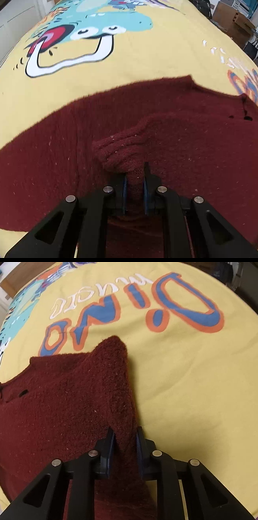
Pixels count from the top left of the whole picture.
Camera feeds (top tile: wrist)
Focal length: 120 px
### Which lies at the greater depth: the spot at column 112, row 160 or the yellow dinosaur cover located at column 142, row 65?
The yellow dinosaur cover located at column 142, row 65

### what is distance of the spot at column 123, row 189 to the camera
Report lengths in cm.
About 7.7 centimeters

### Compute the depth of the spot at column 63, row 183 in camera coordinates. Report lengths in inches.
About 4.1 inches

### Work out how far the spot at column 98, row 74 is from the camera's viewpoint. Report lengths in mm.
About 183 millimeters

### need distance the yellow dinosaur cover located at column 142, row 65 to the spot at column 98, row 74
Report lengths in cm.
About 7.8 centimeters

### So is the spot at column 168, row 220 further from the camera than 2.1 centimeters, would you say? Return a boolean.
True

